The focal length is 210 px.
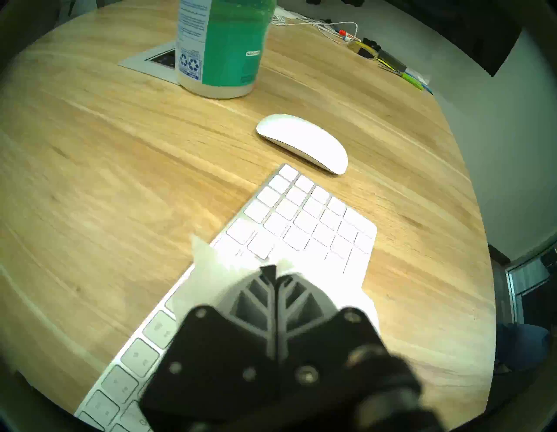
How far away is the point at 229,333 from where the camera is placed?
6.7 centimetres

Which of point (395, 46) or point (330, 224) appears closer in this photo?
point (330, 224)

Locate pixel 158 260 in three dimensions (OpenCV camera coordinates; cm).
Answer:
(-8.0, 3.1, 13.6)

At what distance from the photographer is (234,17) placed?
0.18m

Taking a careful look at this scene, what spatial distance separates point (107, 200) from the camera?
146 mm

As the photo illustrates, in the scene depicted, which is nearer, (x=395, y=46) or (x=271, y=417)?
(x=271, y=417)

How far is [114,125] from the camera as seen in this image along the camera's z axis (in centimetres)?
18.7

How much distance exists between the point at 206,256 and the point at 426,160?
381 millimetres

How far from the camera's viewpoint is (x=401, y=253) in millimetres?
203

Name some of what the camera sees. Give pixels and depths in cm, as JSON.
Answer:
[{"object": "mouse", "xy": [300, 141], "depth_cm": 22.4}, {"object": "canister", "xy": [222, 48], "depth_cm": 20.1}, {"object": "keyboard", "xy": [304, 223], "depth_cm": 17.9}]

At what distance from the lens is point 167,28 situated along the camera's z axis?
360 mm

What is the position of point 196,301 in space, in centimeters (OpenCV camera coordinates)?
(-4.6, 4.9, 11.6)

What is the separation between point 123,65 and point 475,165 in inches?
63.89

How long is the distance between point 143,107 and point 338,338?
27.2cm

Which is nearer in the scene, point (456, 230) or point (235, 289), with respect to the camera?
point (235, 289)

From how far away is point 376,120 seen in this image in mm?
356

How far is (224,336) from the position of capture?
0.216 feet

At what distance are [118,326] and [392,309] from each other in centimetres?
20.0
